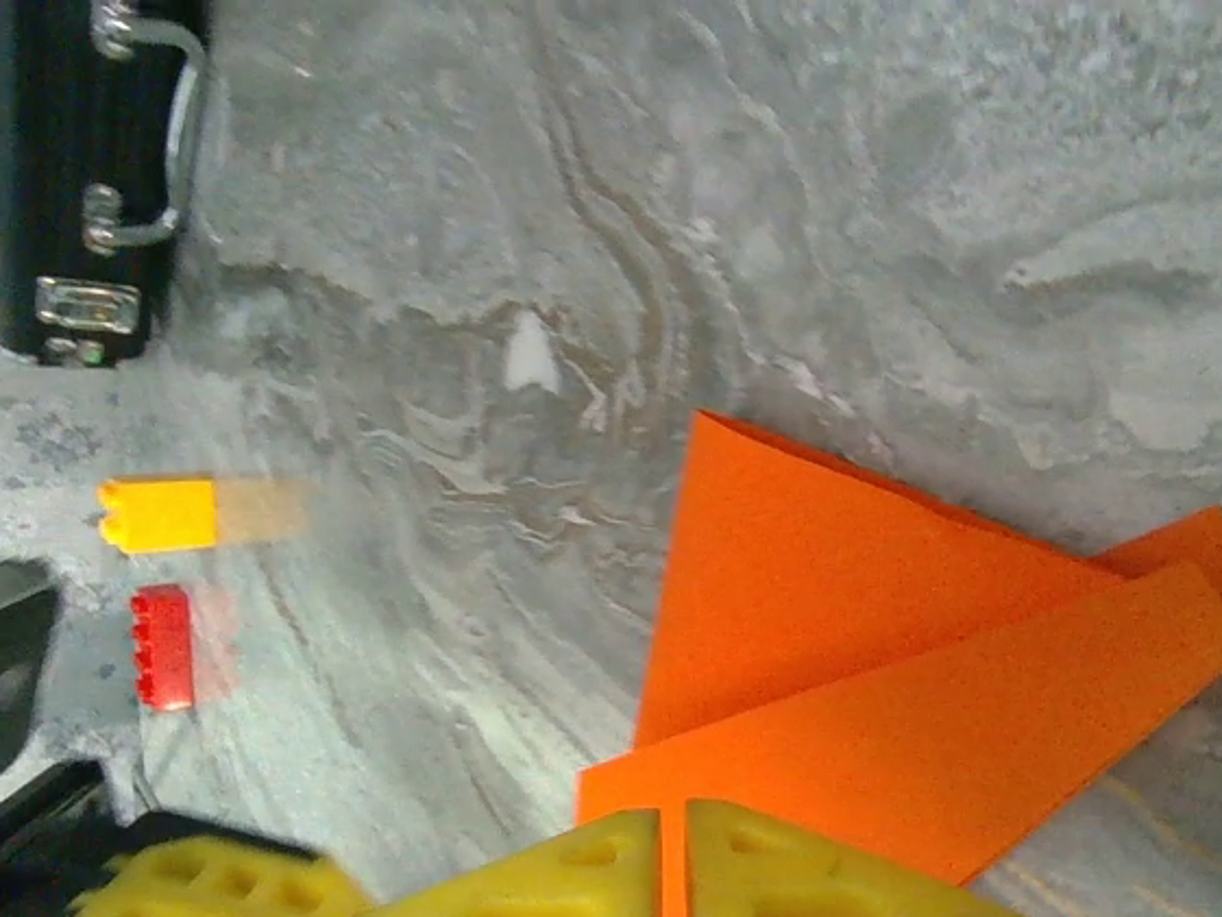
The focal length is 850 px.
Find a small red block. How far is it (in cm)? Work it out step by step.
Location: (162, 632)
Opposite edges: (159, 587), (166, 708)
Apparent size = sqrt((166 - 159)^2 + (708 - 587)^2) = 121 px
Actual size ≈ 6.7 cm
Depth = focal length * actual size / apparent size = 850 * 6.7 / 121 = 47.1 cm
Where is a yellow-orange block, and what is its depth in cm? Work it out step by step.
Location: (162, 512)
Opposite edges: (157, 479), (159, 553)
Apparent size = sqrt((159 - 157)^2 + (553 - 479)^2) = 74 px
Actual size ≈ 3.4 cm
Depth = focal length * actual size / apparent size = 850 * 3.4 / 74 = 39.1 cm
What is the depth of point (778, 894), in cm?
7.1
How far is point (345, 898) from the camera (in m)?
0.181
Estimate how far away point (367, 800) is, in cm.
28.2
